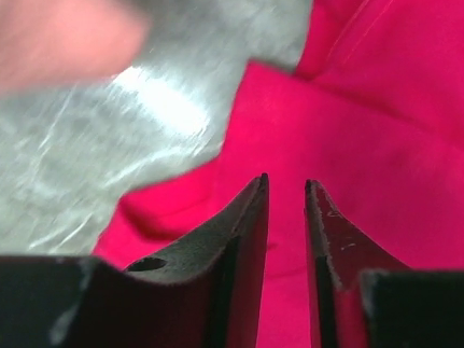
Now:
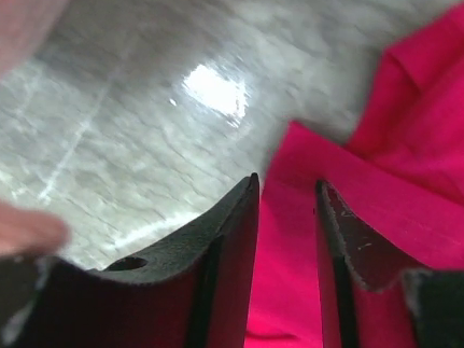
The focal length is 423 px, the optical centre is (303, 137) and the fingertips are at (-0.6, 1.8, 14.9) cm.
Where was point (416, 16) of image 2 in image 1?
out of view
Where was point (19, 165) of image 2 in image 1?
[22, 118]
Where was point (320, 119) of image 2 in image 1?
[271, 55]
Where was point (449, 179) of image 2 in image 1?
[371, 90]
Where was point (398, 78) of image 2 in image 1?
[326, 17]
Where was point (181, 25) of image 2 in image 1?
out of view
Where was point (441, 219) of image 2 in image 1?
[372, 128]
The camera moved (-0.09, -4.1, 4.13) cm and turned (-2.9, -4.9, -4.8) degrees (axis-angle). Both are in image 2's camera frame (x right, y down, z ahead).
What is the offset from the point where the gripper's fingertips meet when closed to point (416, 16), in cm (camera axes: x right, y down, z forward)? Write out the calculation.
Same point in image 1: out of view, so can't triangulate
Depth ≈ 13.8 cm
Right of the camera = (x - centre x) * depth / focal length = (416 - 303) * 13.8 / 423 = 3.7 cm
Down from the camera = (y - centre y) * depth / focal length = (16 - 137) * 13.8 / 423 = -3.9 cm
From the fingertips = (right, down, depth) - fingertips = (3.7, -3.9, 13.8) - (-0.6, 1.8, 14.9) = (4.3, -5.7, -1.1) cm
Between the fingers? no
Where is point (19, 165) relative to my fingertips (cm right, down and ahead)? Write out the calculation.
Same point in image 1: (22, 118)
Lens distortion: small
With the camera's turn undone = (22, 118) rotated by (2.9, 4.9, 4.8) degrees = (74, 77)
Parallax in y = 77 - 165 = -88 px
Pixels from centre = 77 - 137 = -60 px
Depth = (focal length * move down - pixels from centre * move ahead) / parallax = (423 * (-4.1) - (-60) * 4.13) / (-88) = (-1734.3 - (-247.8)) / (-88) = -1486.5 / (-88) = 16.9 cm
Right of the camera = (x - centre x) * depth / focal length = (19 - 303) * 16.9 / 423 = -11.3 cm
Down from the camera = (y - centre y) * depth / focal length = (165 - 137) * 16.9 / 423 = 1.1 cm
From the fingertips = (right, down, depth) - fingertips = (-11.3, 1.1, 16.9) - (-0.6, 1.8, 14.9) = (-10.7, -0.7, 2.0) cm
Between the fingers? no
